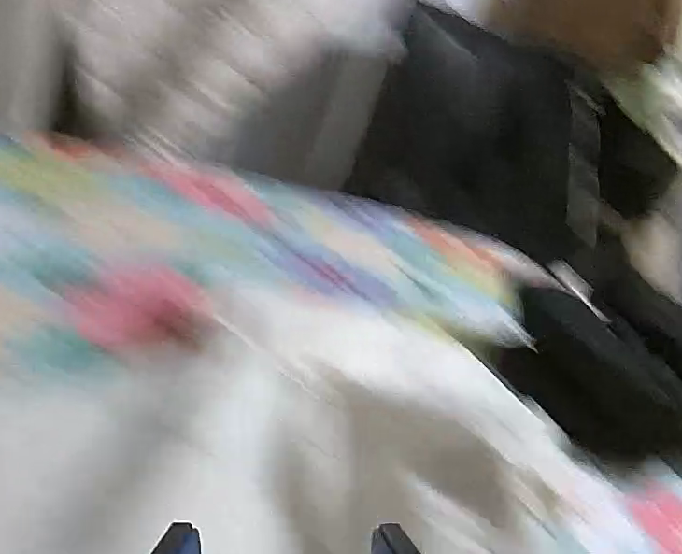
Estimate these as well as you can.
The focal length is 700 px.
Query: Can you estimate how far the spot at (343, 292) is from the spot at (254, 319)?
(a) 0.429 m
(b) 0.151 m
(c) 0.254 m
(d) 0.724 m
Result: c
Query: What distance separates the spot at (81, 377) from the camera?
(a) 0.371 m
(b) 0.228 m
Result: a
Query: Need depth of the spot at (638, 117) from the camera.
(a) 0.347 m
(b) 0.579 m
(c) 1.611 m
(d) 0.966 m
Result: c
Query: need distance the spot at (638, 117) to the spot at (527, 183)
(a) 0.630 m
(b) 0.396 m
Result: b
